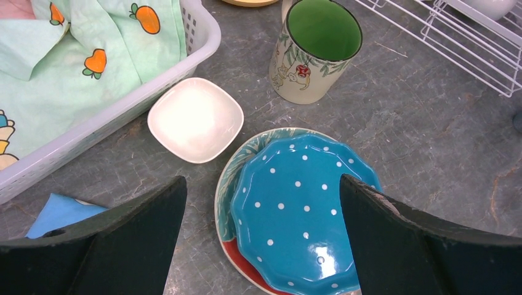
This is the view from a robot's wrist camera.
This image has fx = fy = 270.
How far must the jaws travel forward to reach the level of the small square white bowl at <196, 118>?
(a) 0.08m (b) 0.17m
b
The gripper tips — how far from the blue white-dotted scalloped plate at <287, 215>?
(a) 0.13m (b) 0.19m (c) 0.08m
b
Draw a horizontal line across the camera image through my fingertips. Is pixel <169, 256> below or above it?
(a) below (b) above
a
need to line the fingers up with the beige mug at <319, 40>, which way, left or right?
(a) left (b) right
b
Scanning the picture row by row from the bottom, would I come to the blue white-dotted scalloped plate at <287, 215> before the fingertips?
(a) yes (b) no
a
